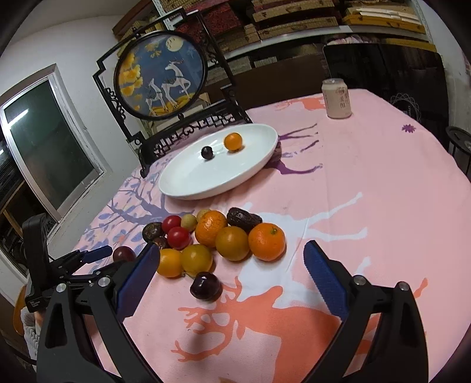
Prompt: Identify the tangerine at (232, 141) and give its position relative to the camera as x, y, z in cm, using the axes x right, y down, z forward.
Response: (0.0, -10.7, 37.3)

